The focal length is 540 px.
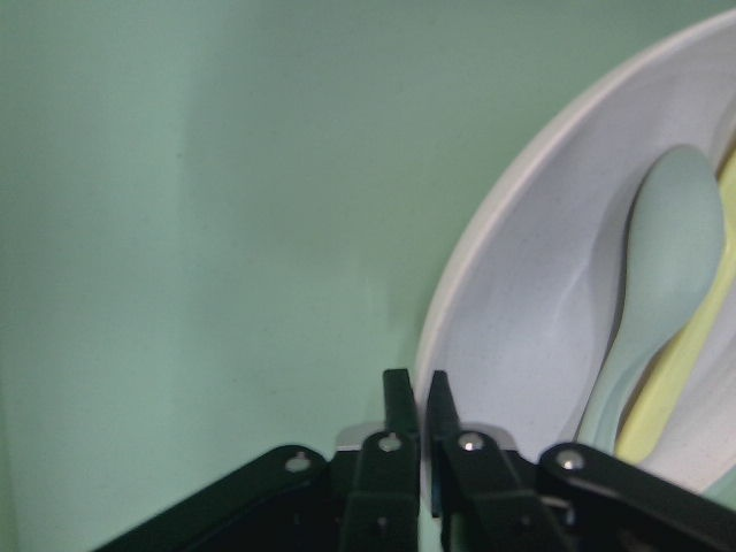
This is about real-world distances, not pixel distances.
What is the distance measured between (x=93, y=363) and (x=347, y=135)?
4.02 inches

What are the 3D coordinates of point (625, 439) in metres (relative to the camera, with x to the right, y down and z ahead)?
(0.103, 0.069, 0.223)

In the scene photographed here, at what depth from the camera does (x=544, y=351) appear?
191 mm

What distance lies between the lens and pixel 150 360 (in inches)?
6.50

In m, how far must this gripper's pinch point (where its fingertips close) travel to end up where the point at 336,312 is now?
0.04

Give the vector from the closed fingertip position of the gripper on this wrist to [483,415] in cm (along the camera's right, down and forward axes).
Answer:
(2.5, 1.0, 2.7)

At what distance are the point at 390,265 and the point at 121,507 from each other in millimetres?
120

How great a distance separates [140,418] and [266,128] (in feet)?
0.32

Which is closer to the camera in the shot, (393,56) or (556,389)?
(393,56)

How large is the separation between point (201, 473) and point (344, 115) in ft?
0.42

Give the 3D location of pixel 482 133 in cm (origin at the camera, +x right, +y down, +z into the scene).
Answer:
(3.5, -4.6, 17.8)

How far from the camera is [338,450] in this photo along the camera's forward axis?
4.40 inches

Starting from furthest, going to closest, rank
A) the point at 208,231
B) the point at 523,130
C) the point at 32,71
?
the point at 523,130, the point at 208,231, the point at 32,71

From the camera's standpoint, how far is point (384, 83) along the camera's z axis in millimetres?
162

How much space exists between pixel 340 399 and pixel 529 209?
0.09 metres

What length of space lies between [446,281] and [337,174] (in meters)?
0.05

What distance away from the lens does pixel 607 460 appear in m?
0.10

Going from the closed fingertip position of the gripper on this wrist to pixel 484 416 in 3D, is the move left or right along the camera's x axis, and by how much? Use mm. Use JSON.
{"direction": "right", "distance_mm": 26}

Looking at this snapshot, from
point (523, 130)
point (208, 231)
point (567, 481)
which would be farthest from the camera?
point (523, 130)

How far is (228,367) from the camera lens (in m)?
0.17

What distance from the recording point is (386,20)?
0.16 meters

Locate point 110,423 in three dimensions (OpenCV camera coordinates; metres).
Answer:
(-0.083, 0.047, 0.167)

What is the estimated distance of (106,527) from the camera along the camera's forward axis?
6.97 inches

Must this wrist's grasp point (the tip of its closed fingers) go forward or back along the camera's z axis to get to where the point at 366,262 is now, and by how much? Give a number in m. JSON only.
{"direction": "forward", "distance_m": 0.021}

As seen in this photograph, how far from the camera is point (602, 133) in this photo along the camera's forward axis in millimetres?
161

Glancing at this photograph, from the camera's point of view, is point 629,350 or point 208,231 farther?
point 629,350

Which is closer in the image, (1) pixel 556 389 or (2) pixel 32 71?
(2) pixel 32 71
